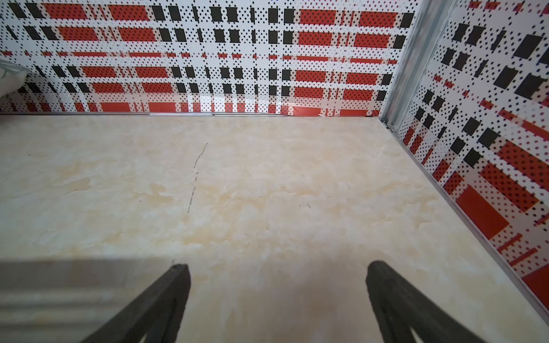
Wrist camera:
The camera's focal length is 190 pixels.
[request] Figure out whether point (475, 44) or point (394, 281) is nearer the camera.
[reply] Point (394, 281)
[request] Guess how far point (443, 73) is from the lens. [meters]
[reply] 0.357m
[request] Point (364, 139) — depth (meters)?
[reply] 0.383m
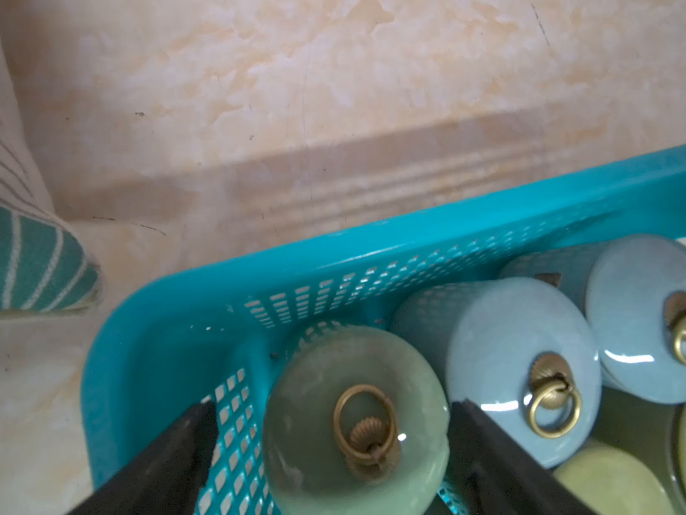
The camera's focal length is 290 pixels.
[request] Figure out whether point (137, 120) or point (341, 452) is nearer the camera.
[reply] Point (341, 452)
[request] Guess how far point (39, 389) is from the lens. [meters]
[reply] 0.167m
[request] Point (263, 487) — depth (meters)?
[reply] 0.158m
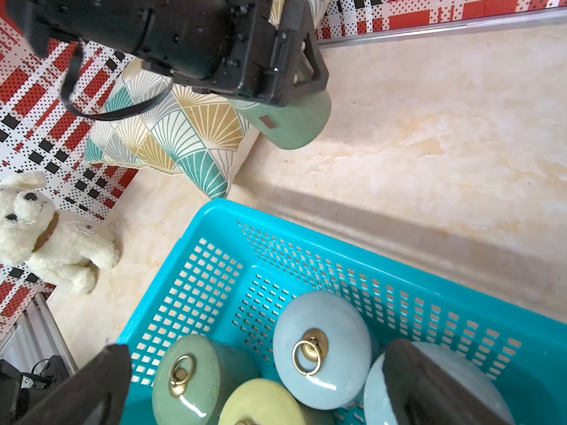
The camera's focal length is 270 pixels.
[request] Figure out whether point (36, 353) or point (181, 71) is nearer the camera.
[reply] Point (181, 71)
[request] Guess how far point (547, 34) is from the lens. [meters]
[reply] 0.388m
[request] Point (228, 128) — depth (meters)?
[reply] 0.397m
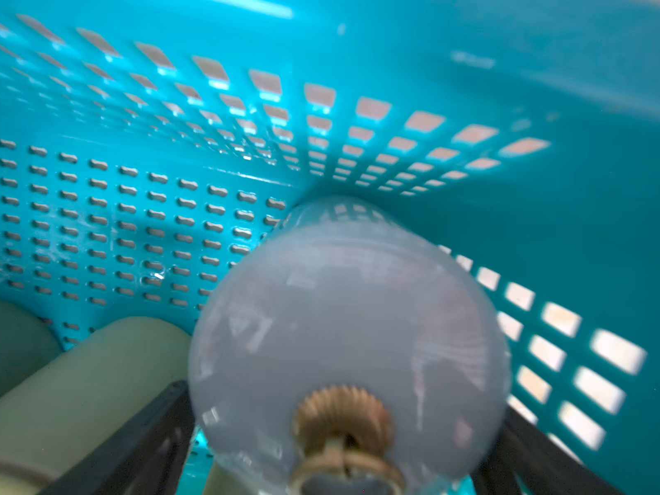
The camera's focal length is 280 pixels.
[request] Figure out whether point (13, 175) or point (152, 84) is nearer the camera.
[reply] Point (152, 84)
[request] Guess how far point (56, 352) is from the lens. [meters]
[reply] 0.158m
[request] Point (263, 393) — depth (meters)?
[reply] 0.063m
